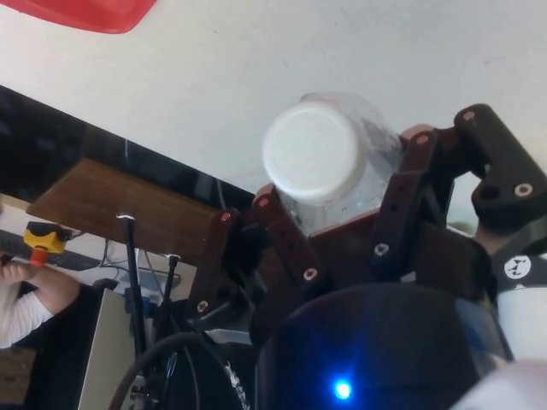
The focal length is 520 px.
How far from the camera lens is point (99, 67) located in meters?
0.62

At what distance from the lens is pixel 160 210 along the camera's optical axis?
110.2 cm

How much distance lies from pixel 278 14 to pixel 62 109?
0.36 metres

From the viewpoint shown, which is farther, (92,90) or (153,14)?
(92,90)

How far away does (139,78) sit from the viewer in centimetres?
62.6

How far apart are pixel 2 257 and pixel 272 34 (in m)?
1.39

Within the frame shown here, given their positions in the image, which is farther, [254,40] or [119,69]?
[119,69]

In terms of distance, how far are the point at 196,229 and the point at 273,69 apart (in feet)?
2.16

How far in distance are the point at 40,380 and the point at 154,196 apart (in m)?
2.61

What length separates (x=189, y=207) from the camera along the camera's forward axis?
1.07m

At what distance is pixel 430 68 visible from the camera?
1.810ft

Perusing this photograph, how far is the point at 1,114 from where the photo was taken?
1.30 metres

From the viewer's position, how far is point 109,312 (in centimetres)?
140.8

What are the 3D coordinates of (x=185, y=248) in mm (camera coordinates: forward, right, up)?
(1325, -229, -88)

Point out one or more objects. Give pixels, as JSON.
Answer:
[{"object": "white cap", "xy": [309, 152]}]

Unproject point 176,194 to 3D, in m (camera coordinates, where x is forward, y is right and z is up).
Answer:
(1.032, -0.196, 0.040)

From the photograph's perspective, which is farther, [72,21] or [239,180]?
[239,180]

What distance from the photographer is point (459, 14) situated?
0.48 m
